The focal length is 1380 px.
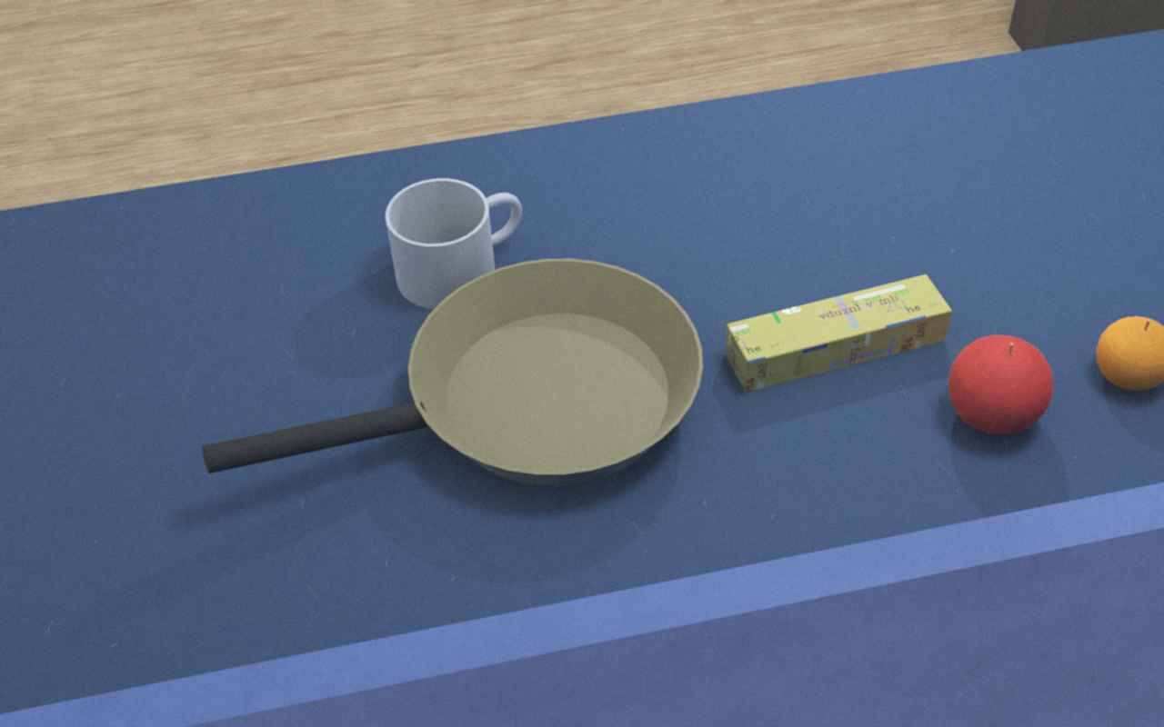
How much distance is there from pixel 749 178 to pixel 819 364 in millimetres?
262

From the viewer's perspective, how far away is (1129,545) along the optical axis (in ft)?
1.76

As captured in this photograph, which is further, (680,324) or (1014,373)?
(680,324)

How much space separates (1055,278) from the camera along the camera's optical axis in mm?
1238

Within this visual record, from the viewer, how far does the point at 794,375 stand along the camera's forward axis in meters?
1.16

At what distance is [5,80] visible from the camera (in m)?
2.66

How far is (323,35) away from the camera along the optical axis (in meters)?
2.73

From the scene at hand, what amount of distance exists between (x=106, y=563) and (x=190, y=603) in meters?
0.08

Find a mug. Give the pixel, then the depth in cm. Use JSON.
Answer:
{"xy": [442, 223], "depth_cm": 127.4}

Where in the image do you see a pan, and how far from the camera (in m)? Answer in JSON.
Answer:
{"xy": [529, 377], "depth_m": 1.169}

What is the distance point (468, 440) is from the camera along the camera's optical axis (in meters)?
1.12

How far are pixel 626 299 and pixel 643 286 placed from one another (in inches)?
0.84

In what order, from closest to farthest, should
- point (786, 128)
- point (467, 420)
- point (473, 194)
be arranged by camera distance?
point (467, 420) < point (473, 194) < point (786, 128)

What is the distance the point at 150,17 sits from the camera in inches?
110.13

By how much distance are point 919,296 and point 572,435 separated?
320mm

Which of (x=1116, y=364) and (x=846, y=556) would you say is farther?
(x=1116, y=364)

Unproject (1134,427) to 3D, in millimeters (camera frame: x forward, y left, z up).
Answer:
(1119, -447, -52)

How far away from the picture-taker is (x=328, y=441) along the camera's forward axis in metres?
1.07

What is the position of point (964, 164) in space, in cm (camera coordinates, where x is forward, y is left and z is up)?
(135.0, -37.3, 19.5)
